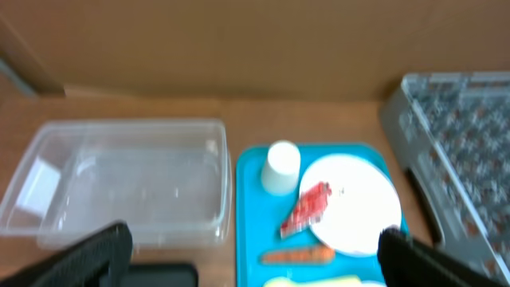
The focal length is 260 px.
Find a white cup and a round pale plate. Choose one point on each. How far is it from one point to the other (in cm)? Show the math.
White cup: pixel (280, 170), depth: about 43.3 cm
Round pale plate: pixel (363, 210), depth: about 47.6 cm
Gap in the image plane: about 17.6 cm
Depth gap = 47.6 - 43.3 = 4.3 cm
Straight-line distance = sqrt(gap in the image plane^2 + depth gap^2) = sqrt(17.6^2 + 4.3^2) = 18.1 cm
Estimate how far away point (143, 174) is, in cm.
50.3
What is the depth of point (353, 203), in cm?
48.4
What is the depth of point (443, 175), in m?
0.443
